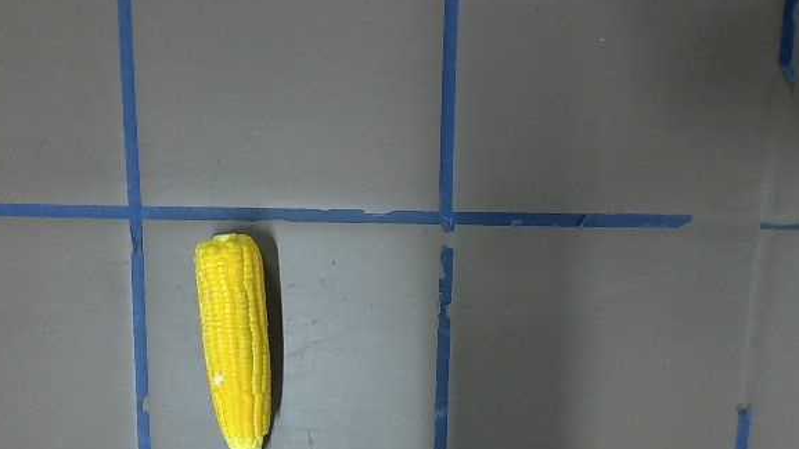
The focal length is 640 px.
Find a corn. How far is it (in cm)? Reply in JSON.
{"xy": [227, 259], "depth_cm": 45.9}
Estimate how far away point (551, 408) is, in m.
0.511
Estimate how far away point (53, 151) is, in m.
0.488
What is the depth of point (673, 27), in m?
0.464
